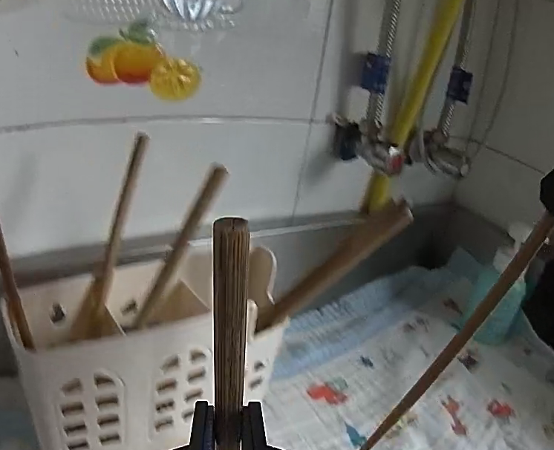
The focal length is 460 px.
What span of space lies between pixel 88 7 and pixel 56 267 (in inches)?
8.20

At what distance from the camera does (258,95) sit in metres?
0.418

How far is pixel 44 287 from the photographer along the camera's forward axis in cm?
25.2

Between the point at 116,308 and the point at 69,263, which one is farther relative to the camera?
the point at 69,263

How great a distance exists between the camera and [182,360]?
0.869 ft

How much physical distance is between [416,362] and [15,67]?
0.480 meters

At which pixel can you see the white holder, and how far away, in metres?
(142, 392), 0.257 metres

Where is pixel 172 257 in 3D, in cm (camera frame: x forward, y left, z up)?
(22.2, 5.2, -1.6)

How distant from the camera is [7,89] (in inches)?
11.07

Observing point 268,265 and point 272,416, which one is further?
point 272,416

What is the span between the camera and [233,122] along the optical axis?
16.31 inches

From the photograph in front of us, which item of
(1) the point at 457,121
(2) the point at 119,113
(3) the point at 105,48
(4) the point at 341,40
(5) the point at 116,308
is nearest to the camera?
(5) the point at 116,308

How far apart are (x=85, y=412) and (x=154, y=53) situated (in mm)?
271

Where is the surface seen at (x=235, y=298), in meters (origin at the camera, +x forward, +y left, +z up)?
(0.098, 0.009, -0.016)

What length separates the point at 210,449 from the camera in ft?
0.317

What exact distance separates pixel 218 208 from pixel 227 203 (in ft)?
0.034

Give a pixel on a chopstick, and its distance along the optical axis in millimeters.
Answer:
(229, 355), 104 millimeters

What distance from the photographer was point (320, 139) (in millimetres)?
485

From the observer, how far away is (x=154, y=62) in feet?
1.133
